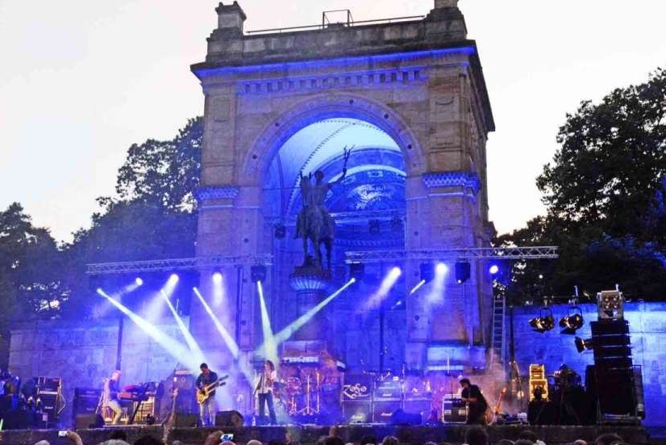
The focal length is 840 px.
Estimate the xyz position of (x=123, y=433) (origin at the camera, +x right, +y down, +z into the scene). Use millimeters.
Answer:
(-2361, 2375, 9551)

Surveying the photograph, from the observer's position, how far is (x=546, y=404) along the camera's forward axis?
700 inches

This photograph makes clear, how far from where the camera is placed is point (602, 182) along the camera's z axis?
39.8 meters

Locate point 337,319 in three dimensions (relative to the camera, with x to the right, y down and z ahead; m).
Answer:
(0.18, 3.91, 34.06)

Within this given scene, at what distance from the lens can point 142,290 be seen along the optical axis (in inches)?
1576

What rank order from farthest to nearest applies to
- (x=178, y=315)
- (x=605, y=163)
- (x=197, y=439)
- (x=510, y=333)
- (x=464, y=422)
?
(x=605, y=163), (x=178, y=315), (x=510, y=333), (x=464, y=422), (x=197, y=439)

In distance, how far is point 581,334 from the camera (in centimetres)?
2834

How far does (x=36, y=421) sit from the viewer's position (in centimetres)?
2338

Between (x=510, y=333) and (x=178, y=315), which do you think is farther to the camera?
(x=178, y=315)

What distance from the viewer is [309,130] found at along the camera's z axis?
3182cm

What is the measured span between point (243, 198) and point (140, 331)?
6.46m

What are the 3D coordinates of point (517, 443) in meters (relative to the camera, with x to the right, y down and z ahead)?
(1.54, 1.85, 7.04)

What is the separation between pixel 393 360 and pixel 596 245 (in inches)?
371

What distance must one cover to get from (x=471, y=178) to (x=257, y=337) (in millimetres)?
9115

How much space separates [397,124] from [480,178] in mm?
6770

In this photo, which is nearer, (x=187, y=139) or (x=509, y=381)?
(x=509, y=381)

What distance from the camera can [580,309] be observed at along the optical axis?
2833 cm

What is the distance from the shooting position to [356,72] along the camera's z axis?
2949 centimetres

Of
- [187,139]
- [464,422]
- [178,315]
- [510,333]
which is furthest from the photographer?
[187,139]

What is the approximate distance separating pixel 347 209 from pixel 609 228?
12.0 m

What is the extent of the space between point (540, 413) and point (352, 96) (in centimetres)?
1507

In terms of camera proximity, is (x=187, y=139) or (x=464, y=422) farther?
(x=187, y=139)

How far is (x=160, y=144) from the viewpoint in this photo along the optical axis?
155 feet
